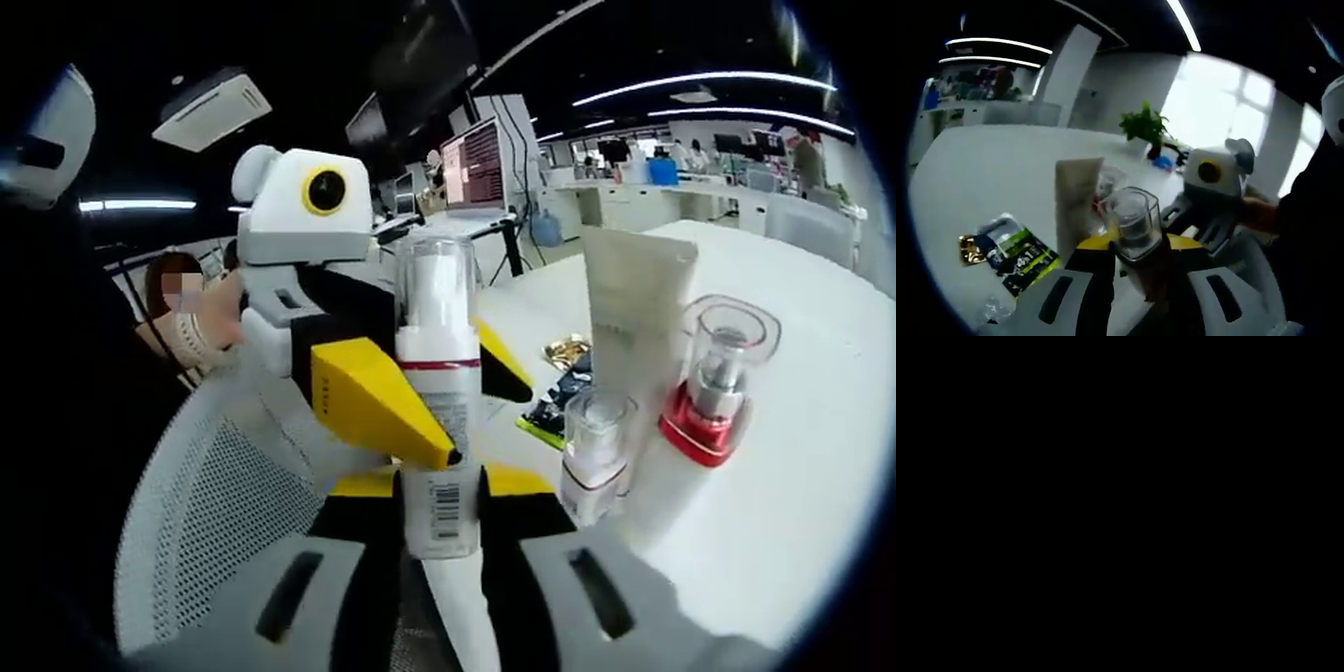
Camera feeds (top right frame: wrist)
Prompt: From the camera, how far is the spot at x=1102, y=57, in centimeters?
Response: Around 258.7 cm.

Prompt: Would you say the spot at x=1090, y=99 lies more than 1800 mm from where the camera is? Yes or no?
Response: Yes

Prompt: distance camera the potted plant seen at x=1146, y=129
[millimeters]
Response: I'd estimate 945 mm.

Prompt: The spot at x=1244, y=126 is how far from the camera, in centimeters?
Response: Estimated at 165.6 cm.

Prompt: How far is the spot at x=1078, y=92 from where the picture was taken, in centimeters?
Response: I'd say 292.1 cm.

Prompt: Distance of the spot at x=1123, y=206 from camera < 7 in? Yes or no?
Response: Yes

